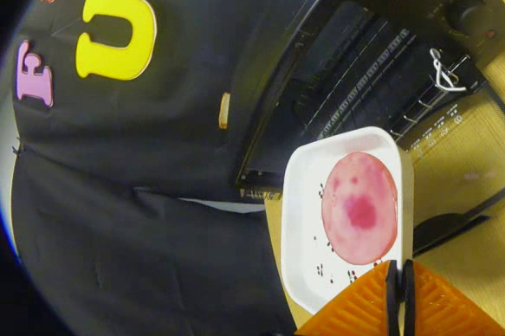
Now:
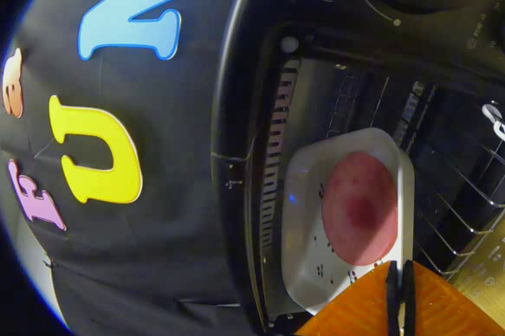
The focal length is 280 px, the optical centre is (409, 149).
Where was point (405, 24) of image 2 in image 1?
[400, 0]
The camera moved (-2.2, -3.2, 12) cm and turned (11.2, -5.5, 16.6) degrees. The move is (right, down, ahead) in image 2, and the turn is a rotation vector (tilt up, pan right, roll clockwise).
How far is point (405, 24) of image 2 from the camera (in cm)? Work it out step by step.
In image 1: (400, 0)
Lens distortion: too large to triangulate
Estimated depth ≈ 9.0 cm
